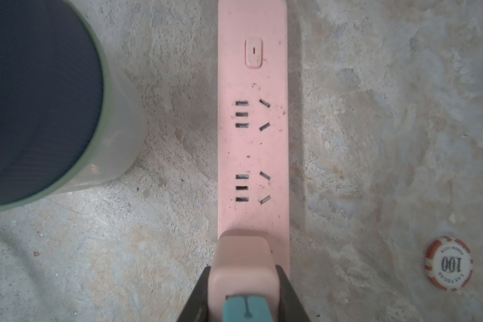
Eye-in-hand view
**Rotate this image 180 degrees: would the strip at column 252, row 147 then appear lower than the pink adapter at column 242, row 259?**
yes

**Drawing a vertical line through the chip at column 448, row 263, how many of the pink adapter at column 242, row 259 and the chip at column 448, row 263 lie strictly to its left in the picture: one or none?**
one

**If the strip at column 252, row 147 slid into the blue grinder at column 32, row 95, which way would the blue grinder at column 32, row 95 get knocked from the camera's view, left or right?**
left

**If the robot grabbed the strip at column 252, row 147 when it meant to grab the blue grinder at column 32, row 95, did it err to the right or left?**
right

**Which word, left or right, makes 'the chip at column 448, row 263 is not to the ___ of the gripper' false from the camera's view?**
right

**Sliding a ruler held flat across the picture from its bottom edge upward, which of the pink adapter at column 242, row 259 or the strip at column 252, row 147 does the ruler reach first?**
the pink adapter

